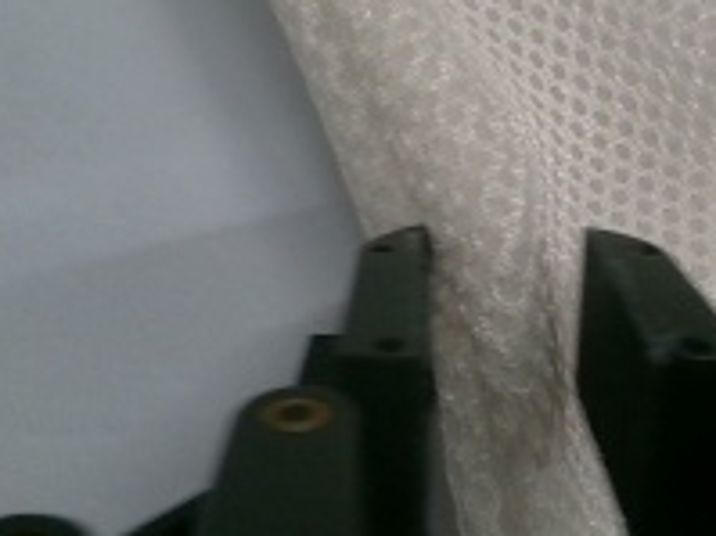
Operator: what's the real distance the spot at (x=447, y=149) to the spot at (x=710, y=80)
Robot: about 7.3cm
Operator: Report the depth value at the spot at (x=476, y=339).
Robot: about 10.5cm
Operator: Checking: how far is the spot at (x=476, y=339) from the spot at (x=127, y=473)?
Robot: about 6.1cm
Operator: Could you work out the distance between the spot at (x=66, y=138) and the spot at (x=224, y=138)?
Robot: about 2.6cm
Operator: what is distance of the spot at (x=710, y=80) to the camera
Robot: about 15.0cm
